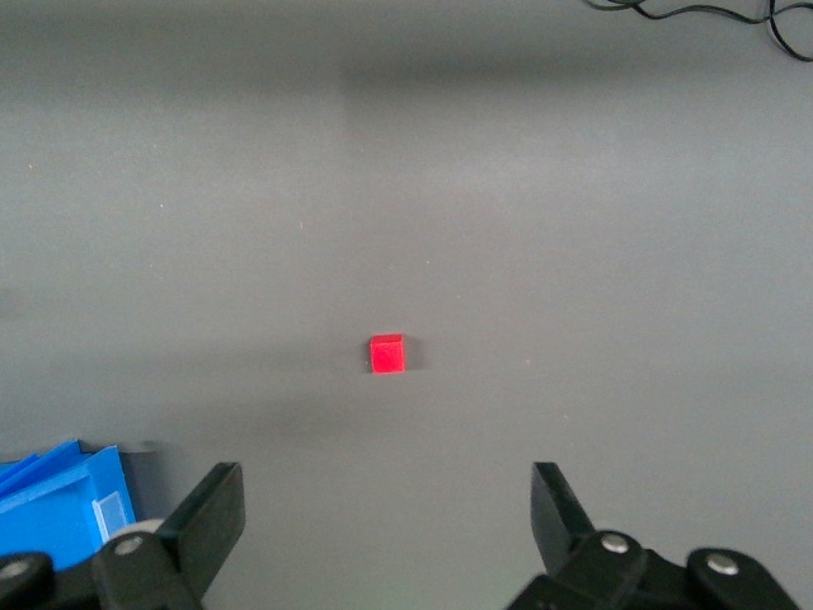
(1) How much is the width of the red cube, in centimeters?
Solution: 3.8 cm.
(2) Please tell me the depth of the red cube as seen from the camera. In centimeters, please.
Solution: 54.3 cm.
